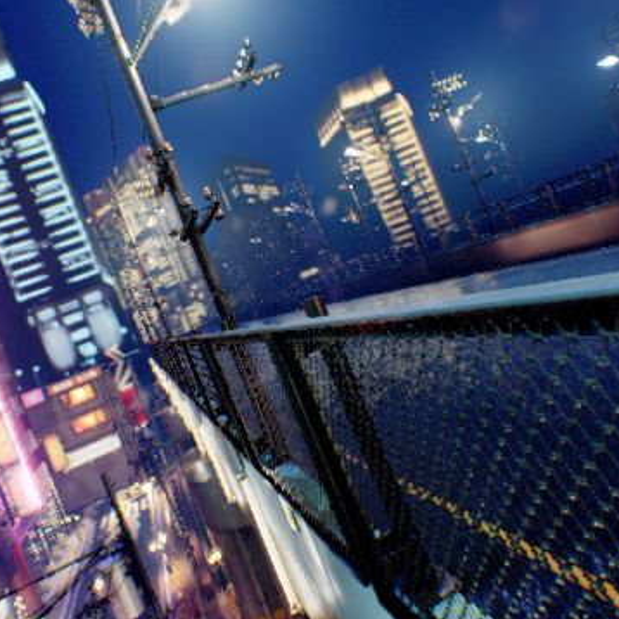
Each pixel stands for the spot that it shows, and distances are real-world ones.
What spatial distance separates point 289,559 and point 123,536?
38.0 feet

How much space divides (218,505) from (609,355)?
10147 millimetres

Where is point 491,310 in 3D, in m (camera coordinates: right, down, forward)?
(0.26, 0.00, 0.85)

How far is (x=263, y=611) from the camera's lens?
15.4 meters

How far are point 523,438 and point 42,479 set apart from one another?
46173 millimetres

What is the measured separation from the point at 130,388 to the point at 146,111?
57.2 meters

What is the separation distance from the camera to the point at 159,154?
7.98 m

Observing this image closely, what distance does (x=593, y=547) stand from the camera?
15.0 ft

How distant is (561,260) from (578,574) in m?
17.4

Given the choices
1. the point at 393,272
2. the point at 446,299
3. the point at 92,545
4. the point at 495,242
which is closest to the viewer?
the point at 446,299

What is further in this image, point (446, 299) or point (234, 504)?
point (234, 504)

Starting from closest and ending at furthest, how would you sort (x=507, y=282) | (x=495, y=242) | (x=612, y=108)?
(x=507, y=282) → (x=495, y=242) → (x=612, y=108)

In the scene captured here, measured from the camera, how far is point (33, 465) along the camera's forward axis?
4716cm

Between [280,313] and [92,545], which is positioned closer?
[92,545]

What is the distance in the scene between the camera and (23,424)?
47.1 metres

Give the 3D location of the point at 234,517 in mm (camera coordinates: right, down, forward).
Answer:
(-2083, 5521, 14803)

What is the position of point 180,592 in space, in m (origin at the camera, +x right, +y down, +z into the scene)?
(-7.11, 15.22, 29.85)

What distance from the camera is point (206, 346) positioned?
4.59 meters

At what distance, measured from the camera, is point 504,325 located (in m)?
0.93

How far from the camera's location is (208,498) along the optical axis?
14696 millimetres

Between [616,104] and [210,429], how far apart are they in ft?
160

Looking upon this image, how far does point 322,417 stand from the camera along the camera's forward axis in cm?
218

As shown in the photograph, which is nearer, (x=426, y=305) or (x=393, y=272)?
(x=426, y=305)
